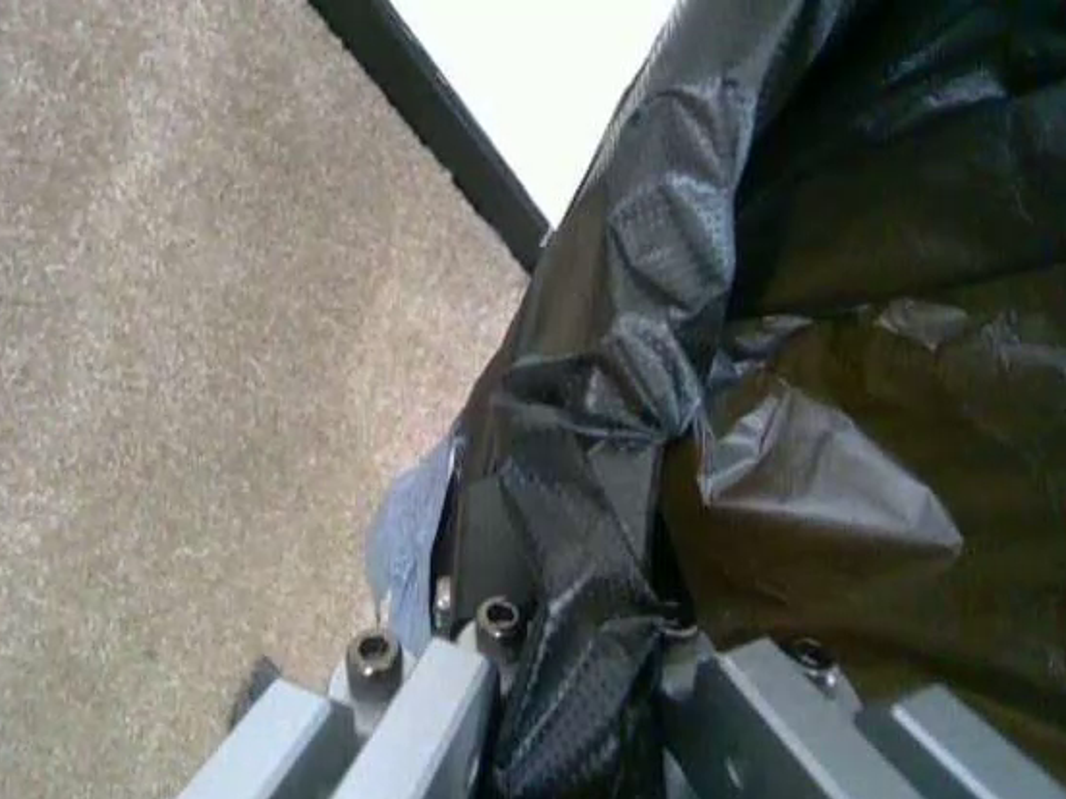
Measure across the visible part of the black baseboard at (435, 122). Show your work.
Actual size ≈ 4.3 cm
Opposite edges: (419, 136), (460, 103)
Size in pixels = √((460 - 419)² + (136 - 103)²) = 53 px
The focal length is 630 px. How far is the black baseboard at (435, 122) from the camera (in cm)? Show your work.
Distance from the camera = focal length × actual size / size in pixels = 630 × 4.3 / 53 = 51.1 cm
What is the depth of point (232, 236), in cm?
40.8
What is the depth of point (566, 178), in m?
0.50
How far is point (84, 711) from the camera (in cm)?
34.7
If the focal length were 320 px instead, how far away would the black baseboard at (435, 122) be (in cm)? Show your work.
Distance from the camera = focal length × actual size / size in pixels = 320 × 4.3 / 53 = 26.0 cm
